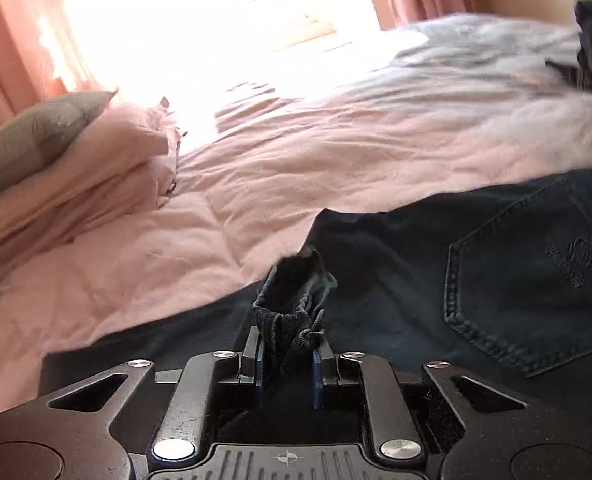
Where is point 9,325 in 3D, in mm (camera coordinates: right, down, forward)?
(-480, 143, 513)

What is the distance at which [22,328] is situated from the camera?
1.620 feet

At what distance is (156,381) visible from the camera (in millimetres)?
83

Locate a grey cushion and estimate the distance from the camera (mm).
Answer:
(29,146), 662 mm

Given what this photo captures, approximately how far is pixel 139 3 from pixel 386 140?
170.0cm

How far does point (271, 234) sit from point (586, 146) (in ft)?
1.363

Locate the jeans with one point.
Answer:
(293, 301)

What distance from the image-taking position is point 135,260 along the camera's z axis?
537mm

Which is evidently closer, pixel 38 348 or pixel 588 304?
pixel 588 304

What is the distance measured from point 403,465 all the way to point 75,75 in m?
1.913

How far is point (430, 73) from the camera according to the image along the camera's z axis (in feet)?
2.608

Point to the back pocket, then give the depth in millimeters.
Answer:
[557,291], 228 millimeters

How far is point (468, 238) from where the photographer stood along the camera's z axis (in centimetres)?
29.7

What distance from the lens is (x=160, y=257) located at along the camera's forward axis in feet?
1.721

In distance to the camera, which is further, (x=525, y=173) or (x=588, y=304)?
(x=525, y=173)

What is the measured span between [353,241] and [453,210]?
0.306 feet

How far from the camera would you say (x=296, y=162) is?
0.605 meters

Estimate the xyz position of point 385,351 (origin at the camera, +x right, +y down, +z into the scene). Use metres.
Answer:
(0.061, 0.075, 0.250)

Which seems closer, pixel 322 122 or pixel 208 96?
pixel 322 122

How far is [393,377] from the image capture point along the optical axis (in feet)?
0.279
